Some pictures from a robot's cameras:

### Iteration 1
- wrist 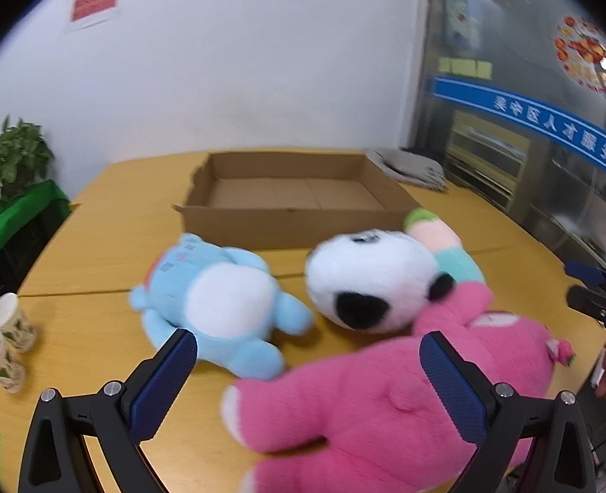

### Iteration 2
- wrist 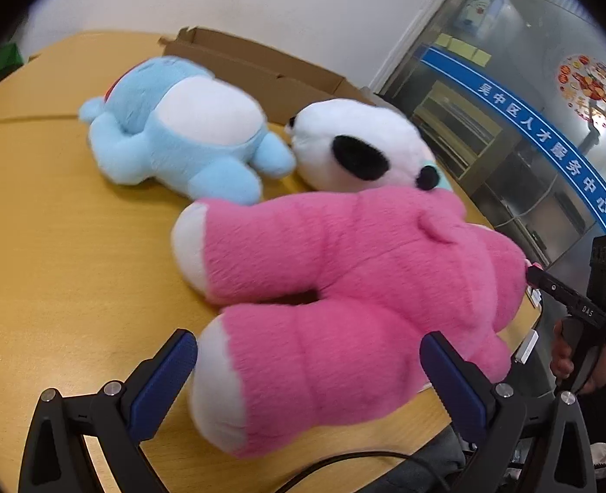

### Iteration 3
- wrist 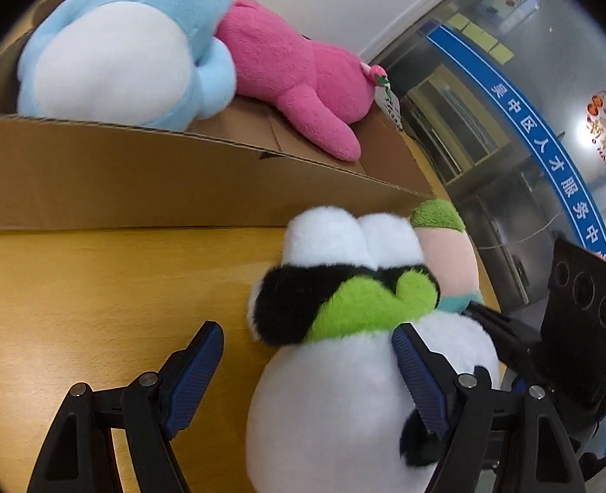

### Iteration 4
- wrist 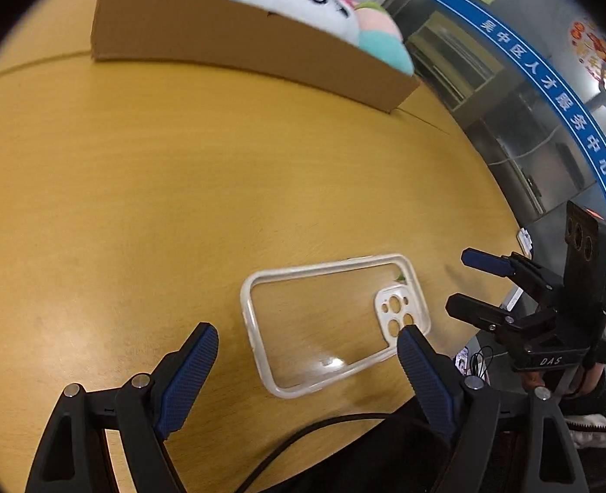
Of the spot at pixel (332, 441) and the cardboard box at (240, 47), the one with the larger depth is the cardboard box at (240, 47).
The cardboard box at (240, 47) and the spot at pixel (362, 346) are 0.294 m apart.
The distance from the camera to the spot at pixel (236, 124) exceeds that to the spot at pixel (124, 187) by 0.068 m.
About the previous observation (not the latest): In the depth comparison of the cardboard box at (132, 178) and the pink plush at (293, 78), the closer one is the cardboard box.
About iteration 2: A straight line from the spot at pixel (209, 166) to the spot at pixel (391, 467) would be 0.285 m long.
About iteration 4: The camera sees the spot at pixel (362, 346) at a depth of 0.171 m.
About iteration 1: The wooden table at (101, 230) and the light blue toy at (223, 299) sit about 0.494 m from each other.
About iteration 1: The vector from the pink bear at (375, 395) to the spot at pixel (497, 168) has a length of 0.990 m.
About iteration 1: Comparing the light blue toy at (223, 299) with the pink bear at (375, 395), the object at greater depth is the light blue toy.
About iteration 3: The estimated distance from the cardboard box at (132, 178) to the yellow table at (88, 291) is 0.069 m.
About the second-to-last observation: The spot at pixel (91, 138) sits 0.070 m from the camera.
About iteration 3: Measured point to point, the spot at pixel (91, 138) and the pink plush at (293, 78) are 0.243 m apart.
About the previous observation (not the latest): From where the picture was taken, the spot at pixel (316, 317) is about 0.117 m away.
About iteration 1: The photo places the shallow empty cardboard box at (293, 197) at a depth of 0.655 m.
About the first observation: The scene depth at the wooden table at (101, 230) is 0.525 m.
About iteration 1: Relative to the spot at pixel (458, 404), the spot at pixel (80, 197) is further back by 0.608 m.
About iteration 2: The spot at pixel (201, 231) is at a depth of 0.153 m.
